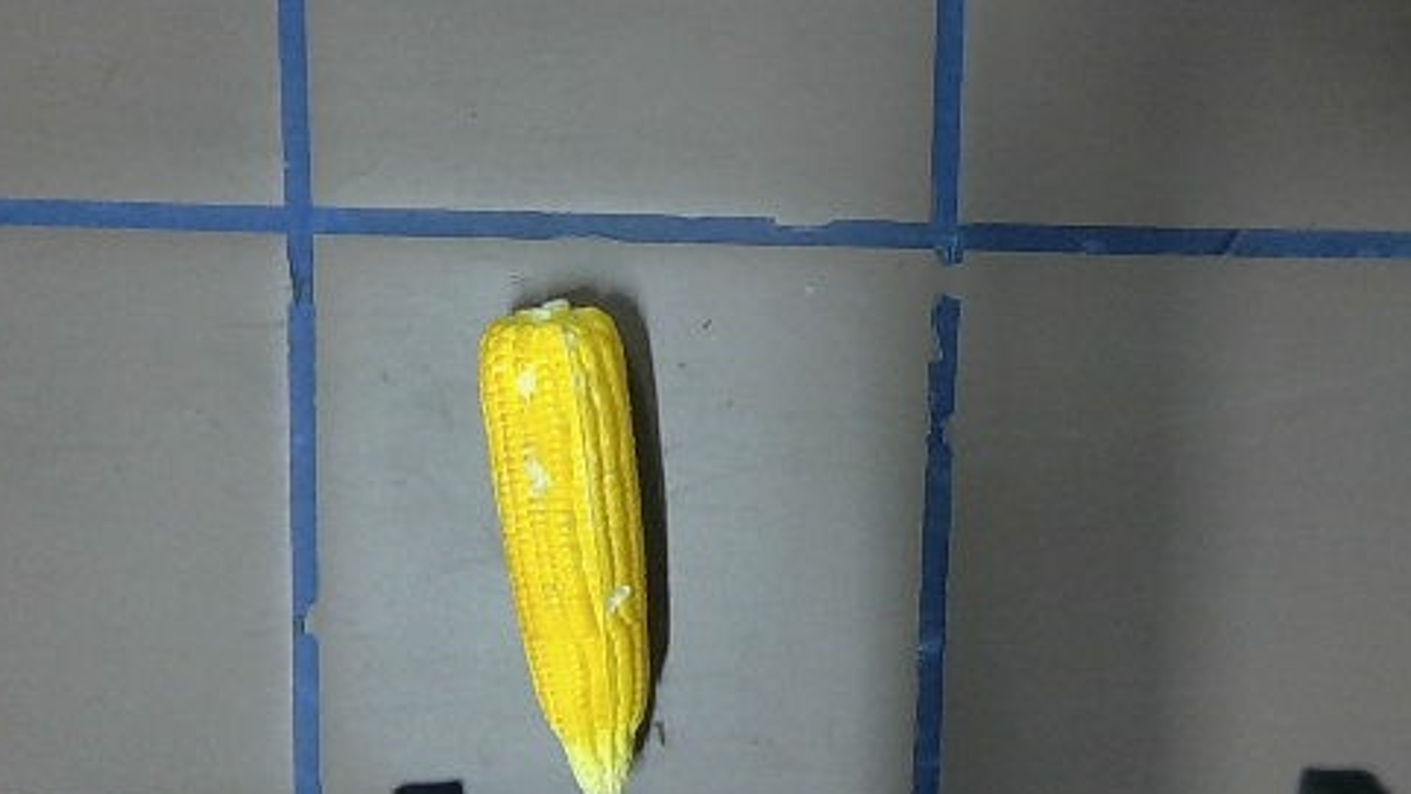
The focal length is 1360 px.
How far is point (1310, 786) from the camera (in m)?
0.141
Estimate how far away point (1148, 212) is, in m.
0.474
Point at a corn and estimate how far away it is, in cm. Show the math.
Location: (572, 540)
Edge pixels: (507, 562), (643, 544)
Size in the image = √((643 − 507)² + (562 − 544)²) = 137 px
True size ≈ 4.6 cm
Distance from the camera = focal length × true size ÷ size in the image = 1360 × 4.6 ÷ 137 = 45.7 cm
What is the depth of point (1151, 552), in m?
0.489
